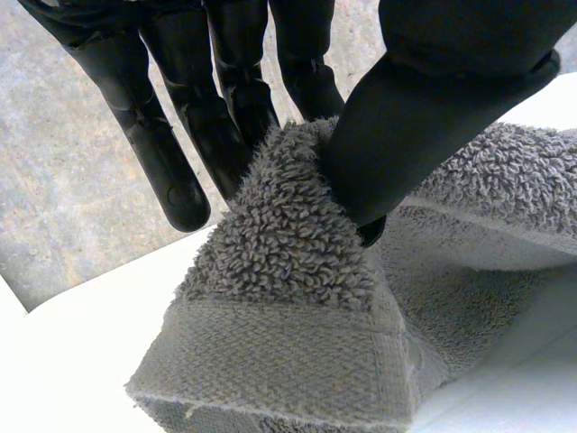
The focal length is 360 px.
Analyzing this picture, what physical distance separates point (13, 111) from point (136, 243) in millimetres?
275

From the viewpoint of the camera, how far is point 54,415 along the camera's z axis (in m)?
0.350

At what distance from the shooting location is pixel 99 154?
0.590 meters

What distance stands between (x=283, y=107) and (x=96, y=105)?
0.318 m

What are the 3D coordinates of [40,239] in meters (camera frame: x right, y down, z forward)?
(-0.420, 0.034, 0.591)

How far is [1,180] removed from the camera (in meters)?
0.556

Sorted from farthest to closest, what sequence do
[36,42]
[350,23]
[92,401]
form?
[350,23] > [36,42] > [92,401]

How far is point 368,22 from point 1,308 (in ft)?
2.637

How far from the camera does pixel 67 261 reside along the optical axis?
61.1cm

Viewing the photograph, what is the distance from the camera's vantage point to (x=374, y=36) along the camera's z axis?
2.271ft

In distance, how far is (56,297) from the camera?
0.608 metres

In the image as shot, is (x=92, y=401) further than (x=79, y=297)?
No

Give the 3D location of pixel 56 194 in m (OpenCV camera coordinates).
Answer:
(-0.387, -0.042, 0.584)

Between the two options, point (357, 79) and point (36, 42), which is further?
point (357, 79)

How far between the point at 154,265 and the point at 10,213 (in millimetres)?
245

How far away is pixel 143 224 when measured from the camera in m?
0.636

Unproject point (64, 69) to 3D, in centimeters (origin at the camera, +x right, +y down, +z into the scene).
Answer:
(-35.1, -23.4, 54.7)

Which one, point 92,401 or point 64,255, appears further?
point 64,255

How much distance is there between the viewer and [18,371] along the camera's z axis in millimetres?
437

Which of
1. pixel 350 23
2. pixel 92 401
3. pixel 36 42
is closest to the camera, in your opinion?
pixel 92 401

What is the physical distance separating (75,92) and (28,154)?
0.408 ft

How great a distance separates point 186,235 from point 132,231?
0.304ft

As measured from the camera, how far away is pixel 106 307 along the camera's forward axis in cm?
51.8
